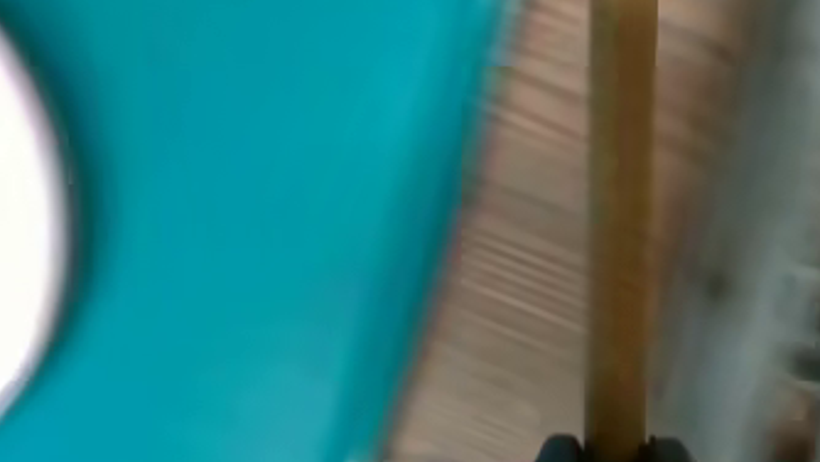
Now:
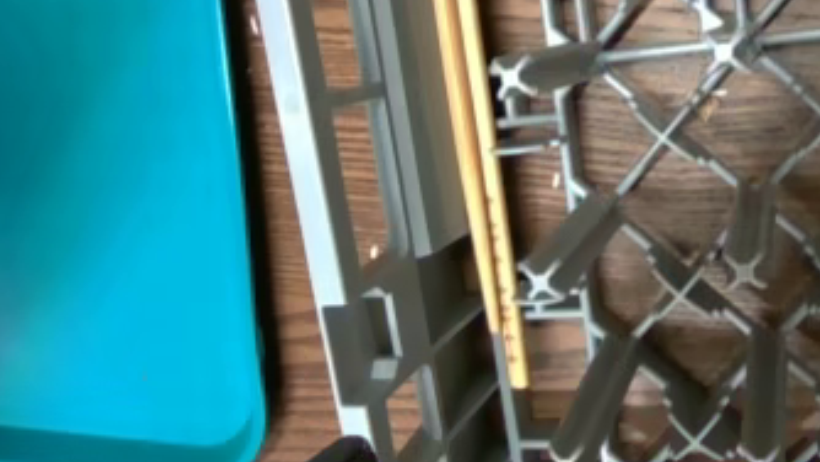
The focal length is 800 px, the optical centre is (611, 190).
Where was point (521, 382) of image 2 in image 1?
out of view
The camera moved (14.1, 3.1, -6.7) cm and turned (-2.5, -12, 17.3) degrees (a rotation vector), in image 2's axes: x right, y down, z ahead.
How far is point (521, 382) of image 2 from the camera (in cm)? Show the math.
In image 1: out of view, so can't triangulate
Depth by eye ≈ 29.0 cm
